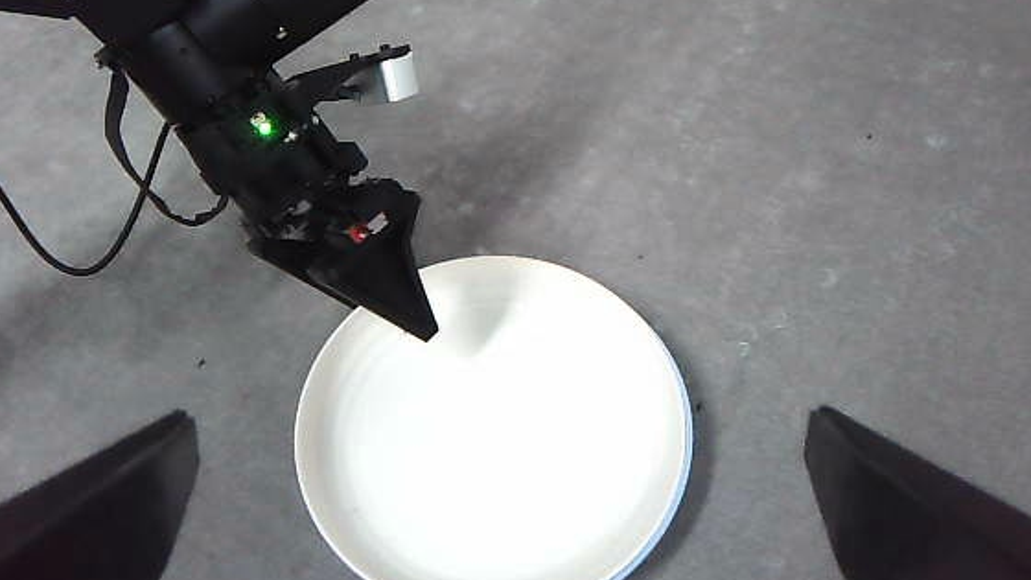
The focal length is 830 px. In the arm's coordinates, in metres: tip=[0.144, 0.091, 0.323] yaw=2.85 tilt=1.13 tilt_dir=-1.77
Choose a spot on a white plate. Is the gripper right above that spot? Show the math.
White plate: at (496, 470)
Spot straight below the gripper: below the picture
Offset right in the picture: about -0.054 m
Offset up in the picture: about 0.146 m
Picture right, in the arm's axes = (cos(yaw), sin(yaw)) = (cos(2.85), sin(2.85)) = (-0.958, 0.287)
Picture up, in the arm's axes = (-sin(yaw), cos(yaw)) = (-0.287, -0.958)
Move = offset right * picture right + offset up * picture up = -0.054 * (-0.958, 0.287) + 0.146 * (-0.287, -0.958) = (0.010, -0.155) m
New position = tip + move = (0.144, 0.091) + (0.010, -0.155) = (0.154, -0.064) m
Length of the move = sqrt(0.010^2 + (-0.155)^2) = 0.155 m
Lined up (within 0.02 m)? 0.155 >= 0.02, so no
